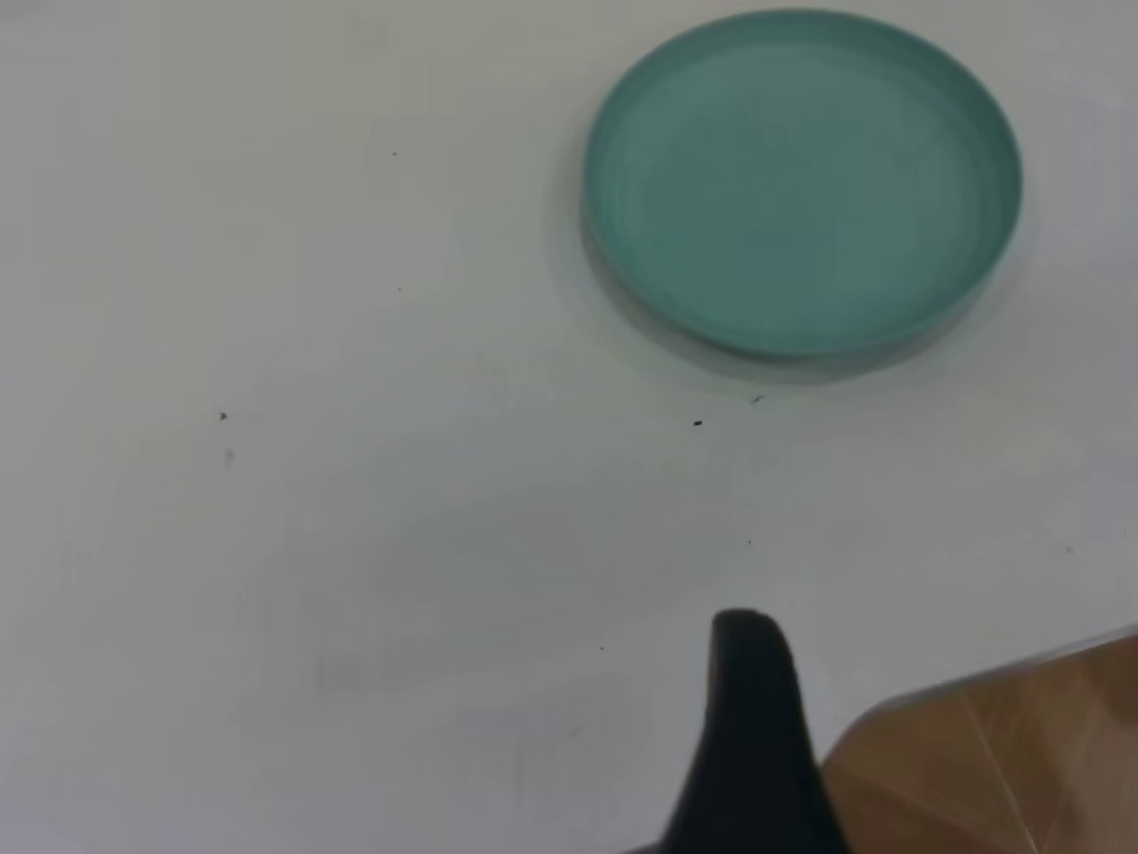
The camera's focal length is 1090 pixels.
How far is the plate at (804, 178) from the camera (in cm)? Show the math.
True span ~ 20.0 cm
Edges: (584, 183), (1021, 183)
Apparent span = 1021 - 584 = 437 px
Distance = focal length * true span / apparent span = 1090 * 20.0 / 437 = 49.9 cm
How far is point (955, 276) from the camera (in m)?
0.492
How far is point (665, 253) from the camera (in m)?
0.509
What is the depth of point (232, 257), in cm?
52.7
